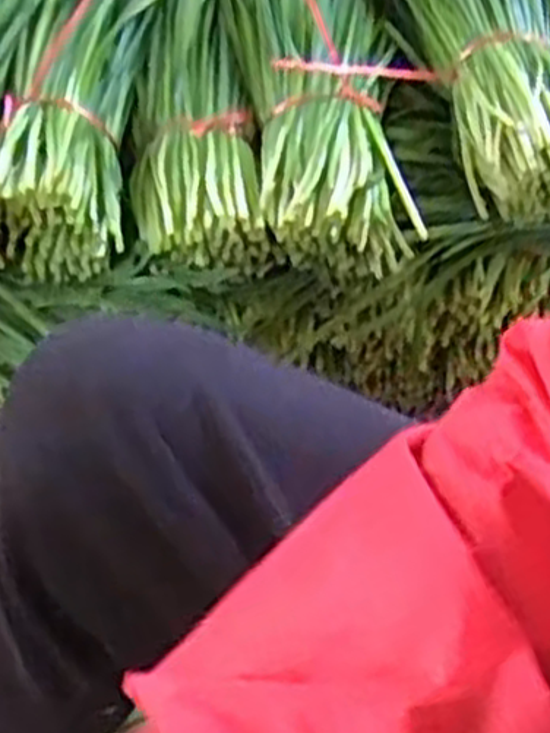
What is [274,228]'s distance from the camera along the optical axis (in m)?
0.710

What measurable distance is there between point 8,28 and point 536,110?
0.355m

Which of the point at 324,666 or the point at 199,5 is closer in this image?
the point at 324,666

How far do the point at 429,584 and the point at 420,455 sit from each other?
0.054m

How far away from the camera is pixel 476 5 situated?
30.30 inches

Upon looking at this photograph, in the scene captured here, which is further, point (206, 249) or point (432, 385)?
point (432, 385)

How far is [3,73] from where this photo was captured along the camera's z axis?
2.433ft

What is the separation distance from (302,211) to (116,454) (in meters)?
0.289

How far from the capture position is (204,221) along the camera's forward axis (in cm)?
70.3

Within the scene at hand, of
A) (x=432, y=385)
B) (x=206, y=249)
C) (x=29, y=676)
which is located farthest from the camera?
(x=432, y=385)

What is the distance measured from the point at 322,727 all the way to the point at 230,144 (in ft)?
1.706

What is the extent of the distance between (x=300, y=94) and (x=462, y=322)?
19.3cm

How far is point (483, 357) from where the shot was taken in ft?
2.515

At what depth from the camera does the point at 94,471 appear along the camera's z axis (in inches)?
17.78

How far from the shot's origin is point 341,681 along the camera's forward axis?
0.307 meters

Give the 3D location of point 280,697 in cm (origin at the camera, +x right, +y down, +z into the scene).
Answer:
(0.1, 9.5, 30.5)

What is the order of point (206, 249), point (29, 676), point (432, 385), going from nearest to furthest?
point (29, 676) → point (206, 249) → point (432, 385)

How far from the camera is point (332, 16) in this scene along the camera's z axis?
0.772 meters

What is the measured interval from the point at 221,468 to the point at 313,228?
274 millimetres

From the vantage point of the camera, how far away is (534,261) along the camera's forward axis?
2.537ft

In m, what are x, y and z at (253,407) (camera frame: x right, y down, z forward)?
(-0.009, 0.018, 0.466)

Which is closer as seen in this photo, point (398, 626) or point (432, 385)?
point (398, 626)

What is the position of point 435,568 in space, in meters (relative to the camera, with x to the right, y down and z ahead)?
(0.050, 0.063, 0.327)
